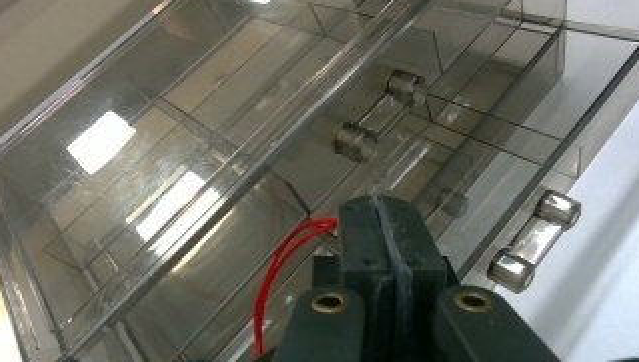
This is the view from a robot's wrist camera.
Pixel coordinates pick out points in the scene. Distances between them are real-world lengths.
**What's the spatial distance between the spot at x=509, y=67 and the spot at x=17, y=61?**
I'd say 149 cm.

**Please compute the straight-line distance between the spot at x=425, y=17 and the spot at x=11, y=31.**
Around 148 cm, point to point.

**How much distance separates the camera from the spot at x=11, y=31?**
126 cm or so.

